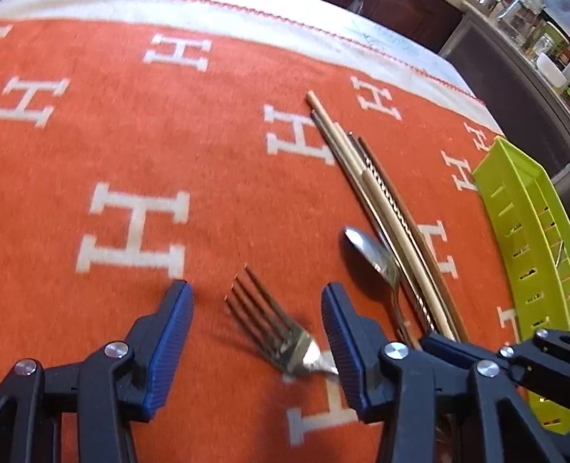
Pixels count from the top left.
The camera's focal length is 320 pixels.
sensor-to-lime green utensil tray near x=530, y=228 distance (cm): 20.3
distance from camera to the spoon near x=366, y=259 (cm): 16.7
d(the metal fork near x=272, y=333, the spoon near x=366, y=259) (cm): 6.6
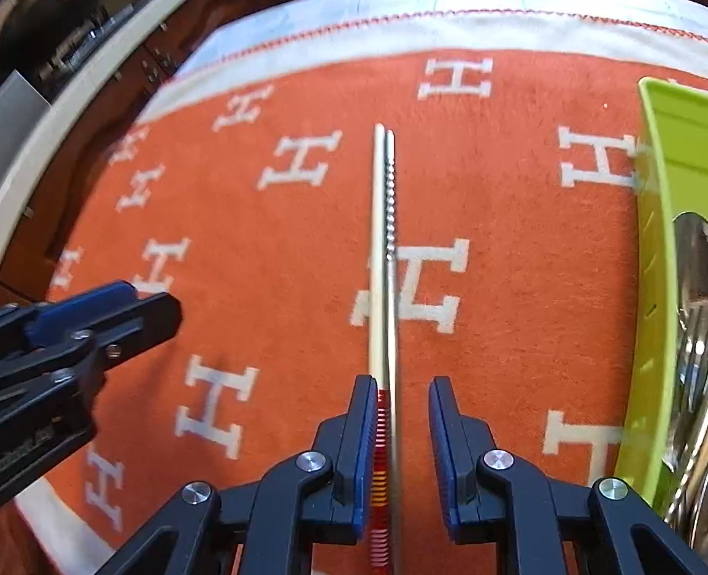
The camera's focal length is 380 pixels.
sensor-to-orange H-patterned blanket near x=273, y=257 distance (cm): 19.4
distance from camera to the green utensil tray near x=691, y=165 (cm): 12.7
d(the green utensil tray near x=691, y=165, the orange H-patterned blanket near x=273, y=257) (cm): 22.9
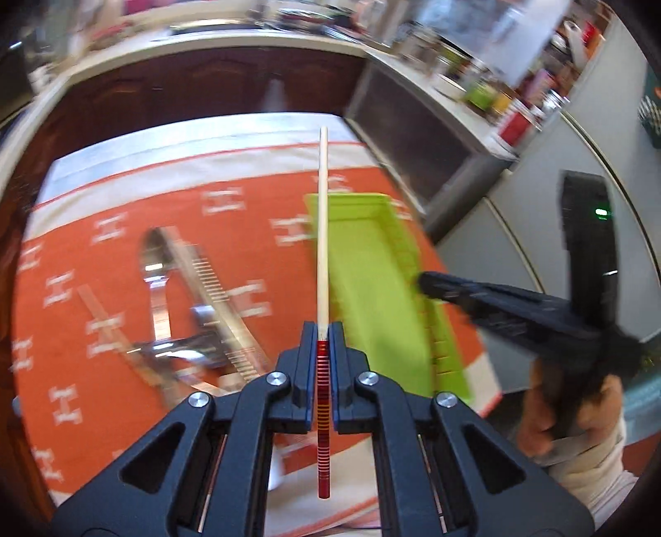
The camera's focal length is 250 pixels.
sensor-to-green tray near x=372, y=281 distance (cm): 31.3
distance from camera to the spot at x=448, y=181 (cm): 65.0
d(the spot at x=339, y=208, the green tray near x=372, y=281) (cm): 10.4
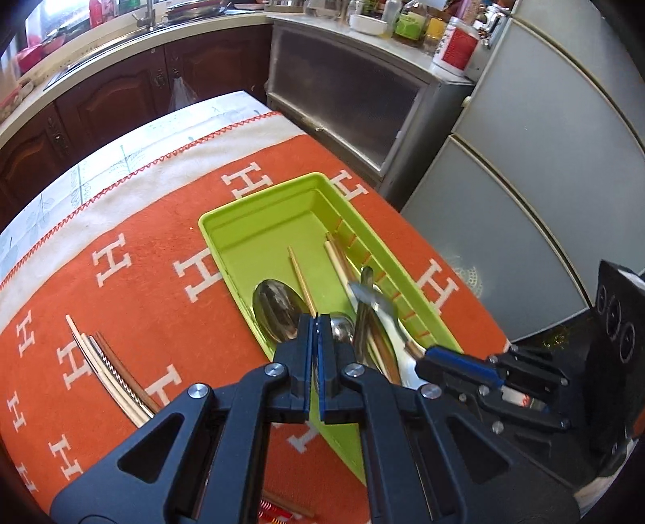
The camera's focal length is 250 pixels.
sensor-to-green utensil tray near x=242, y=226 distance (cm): 20.7
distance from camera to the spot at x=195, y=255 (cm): 20.6
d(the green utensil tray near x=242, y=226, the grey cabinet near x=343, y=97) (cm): 57.3
